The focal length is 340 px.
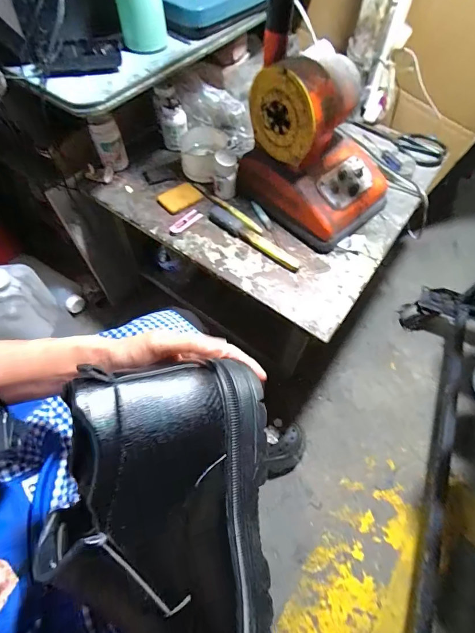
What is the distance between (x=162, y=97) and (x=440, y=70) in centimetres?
58.1

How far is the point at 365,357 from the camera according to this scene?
91.1cm

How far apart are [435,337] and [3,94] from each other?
109.0 centimetres

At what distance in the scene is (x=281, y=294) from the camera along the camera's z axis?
21.65 inches

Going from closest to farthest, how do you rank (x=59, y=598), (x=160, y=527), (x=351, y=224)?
(x=160, y=527) < (x=59, y=598) < (x=351, y=224)

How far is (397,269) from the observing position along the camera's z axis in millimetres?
1073

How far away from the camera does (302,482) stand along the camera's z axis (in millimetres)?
772

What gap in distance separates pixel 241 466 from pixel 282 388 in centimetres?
64.3

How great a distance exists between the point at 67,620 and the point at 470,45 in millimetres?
1027

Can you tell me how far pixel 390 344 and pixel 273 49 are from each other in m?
0.751

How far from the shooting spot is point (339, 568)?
705mm

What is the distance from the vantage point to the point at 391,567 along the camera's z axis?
0.701 metres

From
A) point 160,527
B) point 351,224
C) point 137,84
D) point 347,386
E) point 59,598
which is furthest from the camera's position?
point 347,386

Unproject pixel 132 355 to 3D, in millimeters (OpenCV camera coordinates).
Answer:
(-84, 31, 283)

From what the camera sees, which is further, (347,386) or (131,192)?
(347,386)

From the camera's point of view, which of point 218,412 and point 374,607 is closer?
point 218,412

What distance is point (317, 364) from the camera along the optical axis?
2.997 ft

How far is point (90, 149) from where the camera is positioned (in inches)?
24.95

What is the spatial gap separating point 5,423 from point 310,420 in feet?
2.237

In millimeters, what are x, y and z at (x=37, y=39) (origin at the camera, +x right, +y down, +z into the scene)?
(-284, -396, 482)

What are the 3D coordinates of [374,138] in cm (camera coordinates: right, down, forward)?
(31.1, -40.4, 74.3)

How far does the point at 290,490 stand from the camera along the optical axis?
764mm

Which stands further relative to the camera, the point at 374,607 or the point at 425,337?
the point at 425,337
